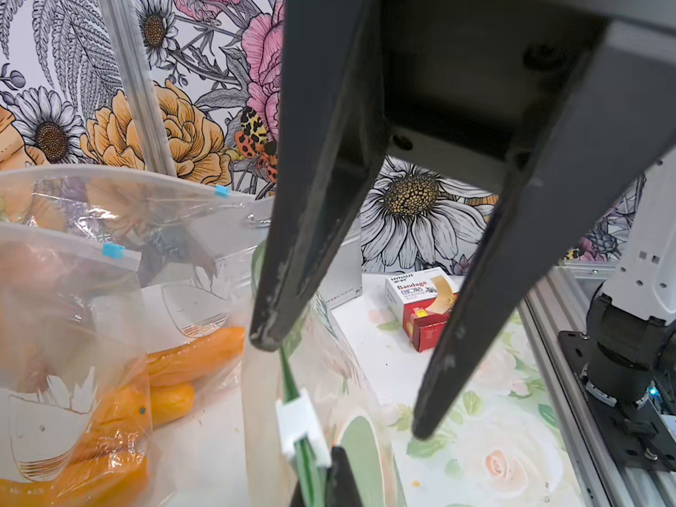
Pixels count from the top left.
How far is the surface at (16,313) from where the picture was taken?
30.6 cm
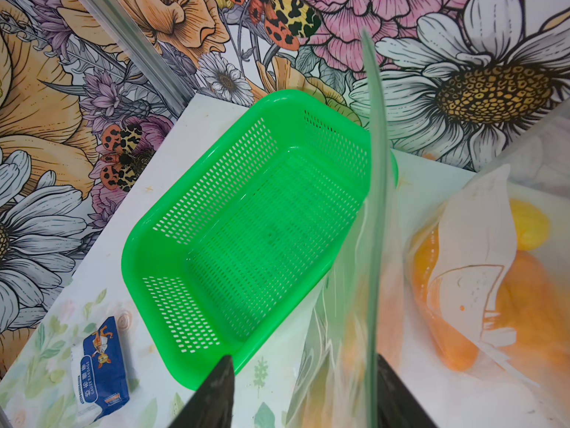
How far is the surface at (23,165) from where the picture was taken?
46.3 cm
